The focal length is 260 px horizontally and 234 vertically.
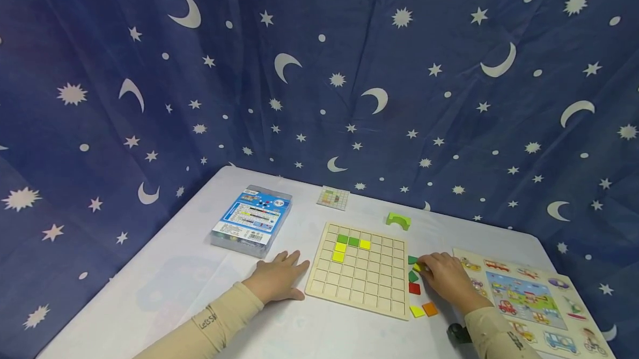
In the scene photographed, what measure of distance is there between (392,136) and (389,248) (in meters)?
0.316

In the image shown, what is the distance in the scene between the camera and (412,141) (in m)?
0.638

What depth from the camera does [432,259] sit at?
1.841 feet

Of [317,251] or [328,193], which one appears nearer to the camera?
[317,251]

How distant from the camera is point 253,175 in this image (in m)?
0.817

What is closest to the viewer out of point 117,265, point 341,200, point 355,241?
point 117,265

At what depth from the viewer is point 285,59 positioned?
53.9 cm

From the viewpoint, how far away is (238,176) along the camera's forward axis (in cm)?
81.1

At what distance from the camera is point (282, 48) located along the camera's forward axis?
1.736ft

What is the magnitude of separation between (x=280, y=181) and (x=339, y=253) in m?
0.319

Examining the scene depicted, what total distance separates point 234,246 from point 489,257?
25.84 inches

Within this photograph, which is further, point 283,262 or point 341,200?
point 341,200

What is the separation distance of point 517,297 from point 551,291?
106 mm

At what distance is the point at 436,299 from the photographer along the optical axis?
0.557 meters

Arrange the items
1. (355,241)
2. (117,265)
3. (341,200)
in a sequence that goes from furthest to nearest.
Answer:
(341,200), (355,241), (117,265)

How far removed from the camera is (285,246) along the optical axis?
0.619 meters

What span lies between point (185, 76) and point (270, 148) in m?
0.270

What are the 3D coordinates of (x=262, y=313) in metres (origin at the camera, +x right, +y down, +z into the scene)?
(-0.108, 0.286, 0.492)

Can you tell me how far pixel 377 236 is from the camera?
67.6cm

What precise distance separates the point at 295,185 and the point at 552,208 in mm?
735

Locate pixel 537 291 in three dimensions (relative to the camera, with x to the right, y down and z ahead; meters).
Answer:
(0.530, 0.302, 0.604)

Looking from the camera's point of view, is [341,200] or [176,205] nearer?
[176,205]

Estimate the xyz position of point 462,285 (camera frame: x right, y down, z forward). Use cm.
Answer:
(28.0, 22.9, 49.0)
